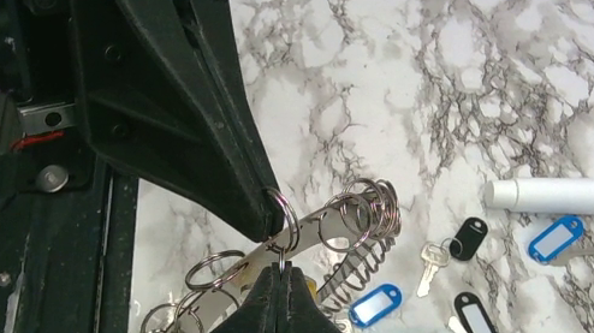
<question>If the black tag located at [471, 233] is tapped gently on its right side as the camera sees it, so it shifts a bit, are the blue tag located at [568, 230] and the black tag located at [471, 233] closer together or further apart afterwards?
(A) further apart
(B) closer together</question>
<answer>(A)</answer>
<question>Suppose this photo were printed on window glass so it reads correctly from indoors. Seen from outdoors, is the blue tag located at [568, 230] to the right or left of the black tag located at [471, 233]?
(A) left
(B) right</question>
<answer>(A)</answer>
